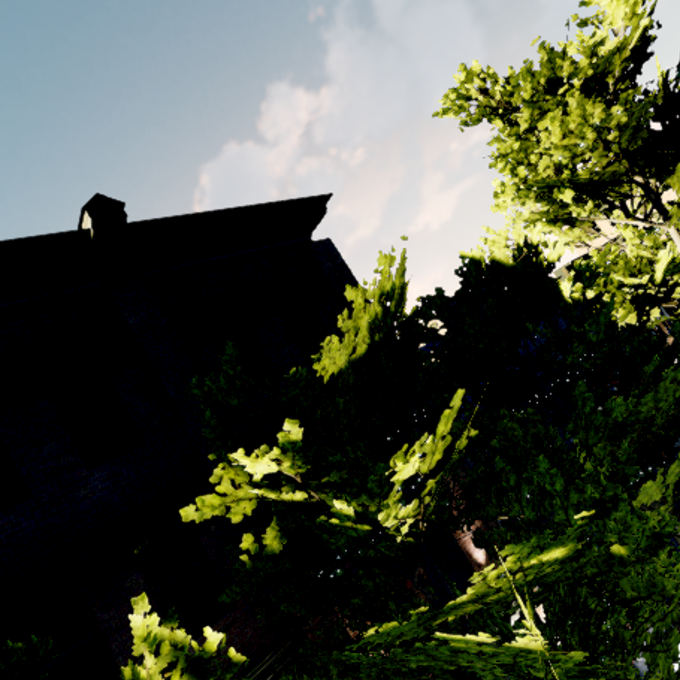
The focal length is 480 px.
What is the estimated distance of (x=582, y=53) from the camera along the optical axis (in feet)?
56.4

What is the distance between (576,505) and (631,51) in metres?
16.4

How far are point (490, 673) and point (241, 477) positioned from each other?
9.86ft

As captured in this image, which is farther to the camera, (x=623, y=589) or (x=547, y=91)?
(x=547, y=91)

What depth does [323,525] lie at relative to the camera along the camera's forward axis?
15.4ft

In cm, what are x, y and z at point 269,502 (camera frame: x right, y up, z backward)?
(-105, -240, -671)

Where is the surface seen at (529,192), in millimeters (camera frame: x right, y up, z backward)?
(5864, 4532, -16029)

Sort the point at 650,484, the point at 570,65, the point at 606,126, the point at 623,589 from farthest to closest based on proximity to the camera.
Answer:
the point at 606,126 → the point at 570,65 → the point at 650,484 → the point at 623,589

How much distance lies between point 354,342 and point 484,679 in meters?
3.61

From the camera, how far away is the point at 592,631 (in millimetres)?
5682

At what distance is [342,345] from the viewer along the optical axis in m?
5.15

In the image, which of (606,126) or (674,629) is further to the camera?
(606,126)

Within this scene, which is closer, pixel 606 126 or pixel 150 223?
pixel 150 223

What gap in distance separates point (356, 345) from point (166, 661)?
3.79 m

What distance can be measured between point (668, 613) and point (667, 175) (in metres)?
16.8

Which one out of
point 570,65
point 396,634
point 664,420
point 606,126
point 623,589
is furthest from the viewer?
point 606,126

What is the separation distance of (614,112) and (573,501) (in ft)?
45.7

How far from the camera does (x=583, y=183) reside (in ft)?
51.4

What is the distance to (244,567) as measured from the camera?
6.57m

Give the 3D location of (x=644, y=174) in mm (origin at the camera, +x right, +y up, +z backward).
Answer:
(10026, 5377, -17303)

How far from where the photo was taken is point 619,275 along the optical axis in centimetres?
1532

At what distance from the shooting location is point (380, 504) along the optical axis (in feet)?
15.2

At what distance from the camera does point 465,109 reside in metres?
16.2
